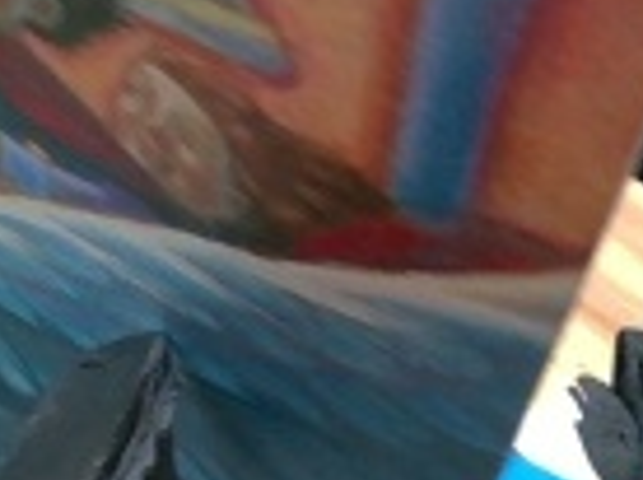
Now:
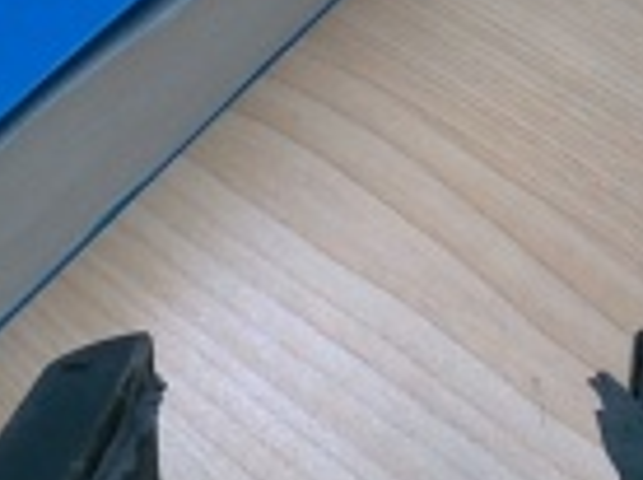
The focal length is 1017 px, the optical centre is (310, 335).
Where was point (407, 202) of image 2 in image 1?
out of view
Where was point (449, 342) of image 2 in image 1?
out of view
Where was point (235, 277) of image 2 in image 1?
out of view
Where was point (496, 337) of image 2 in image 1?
out of view
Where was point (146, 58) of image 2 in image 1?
out of view
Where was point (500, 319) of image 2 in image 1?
out of view
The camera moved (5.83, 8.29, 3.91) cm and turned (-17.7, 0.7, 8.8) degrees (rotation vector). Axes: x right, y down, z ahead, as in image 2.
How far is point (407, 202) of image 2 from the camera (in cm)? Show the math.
Same point in image 1: out of view, so can't triangulate
Depth by eye ≈ 19.6 cm
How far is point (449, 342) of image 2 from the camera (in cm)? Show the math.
Same point in image 1: out of view, so can't triangulate
Depth by eye ≈ 17.6 cm
